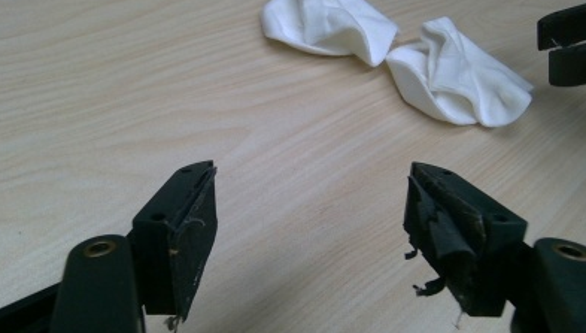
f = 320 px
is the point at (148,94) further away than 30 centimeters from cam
no
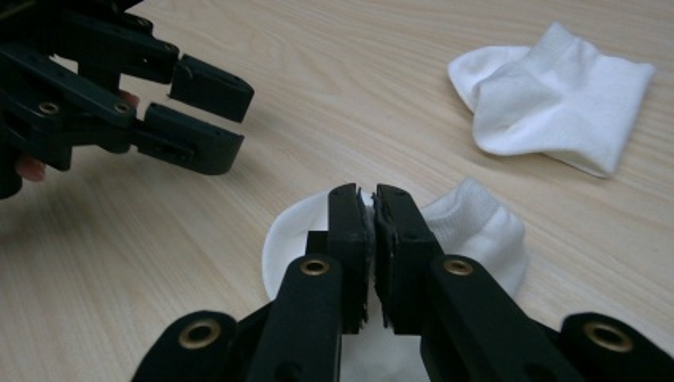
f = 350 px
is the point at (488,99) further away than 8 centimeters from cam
yes
